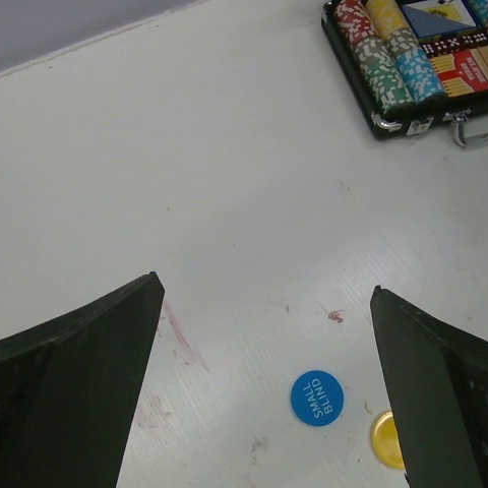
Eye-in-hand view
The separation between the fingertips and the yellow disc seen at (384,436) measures 11 in.
